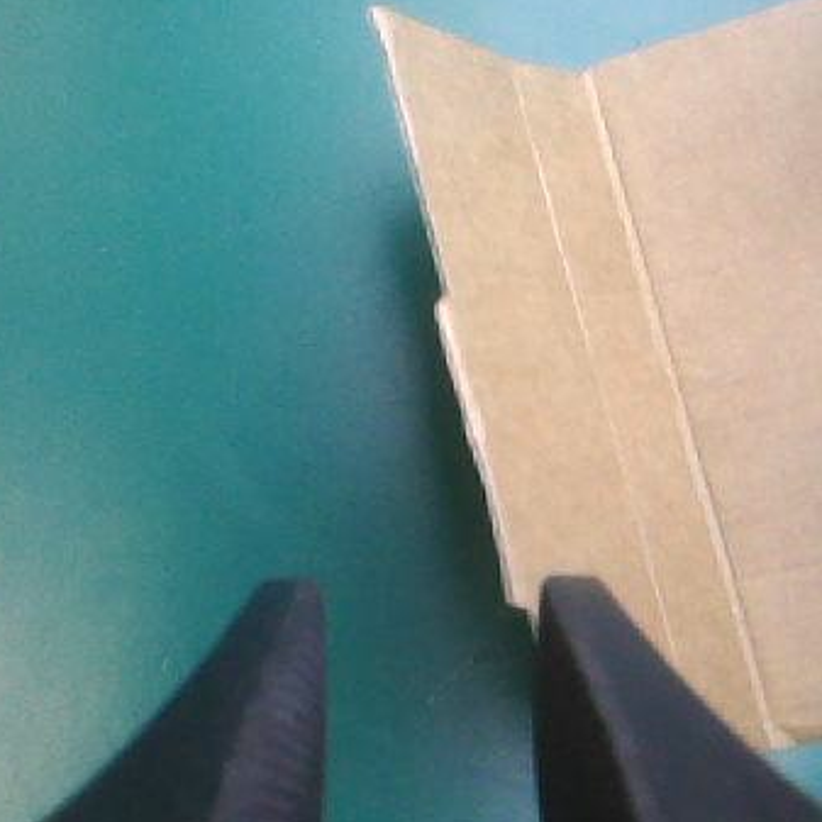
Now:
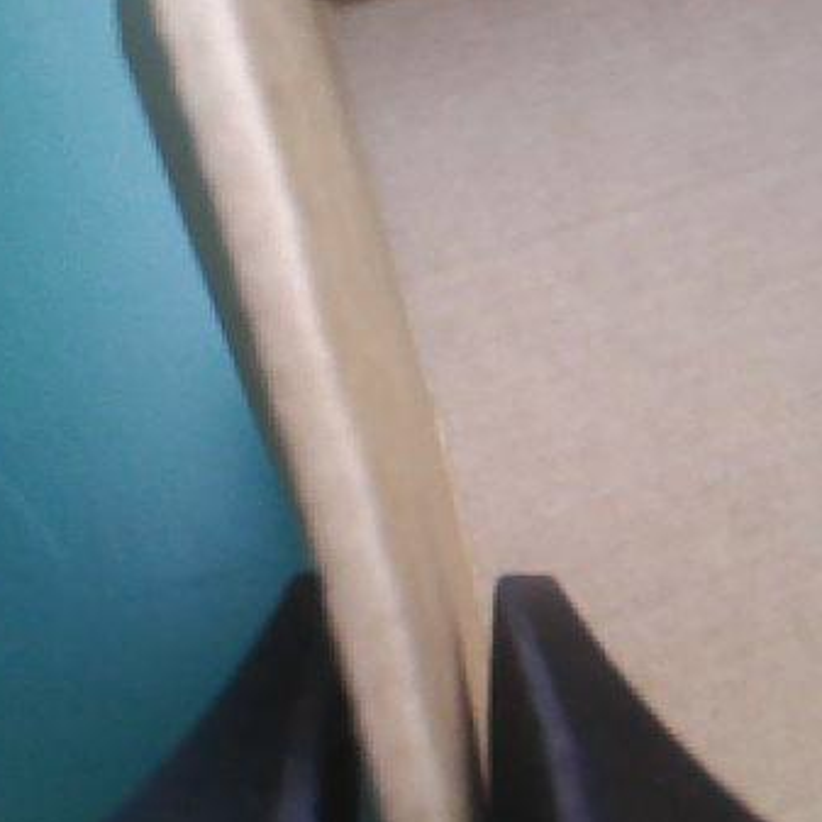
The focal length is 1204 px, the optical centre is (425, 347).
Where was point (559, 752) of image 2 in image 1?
on the gripper
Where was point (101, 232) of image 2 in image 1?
out of view
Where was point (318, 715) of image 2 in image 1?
on the gripper
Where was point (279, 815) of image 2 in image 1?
on the gripper
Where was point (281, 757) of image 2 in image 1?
on the gripper
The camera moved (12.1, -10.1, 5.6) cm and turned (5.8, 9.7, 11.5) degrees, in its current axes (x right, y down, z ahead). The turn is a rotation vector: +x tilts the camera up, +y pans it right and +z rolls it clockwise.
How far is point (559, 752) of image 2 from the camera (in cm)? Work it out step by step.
In image 1: it moves with the camera, so can't triangulate
Estimated depth ≈ 8.5 cm
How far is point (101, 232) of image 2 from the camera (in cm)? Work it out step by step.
In image 1: out of view, so can't triangulate
Estimated depth ≈ 27.8 cm
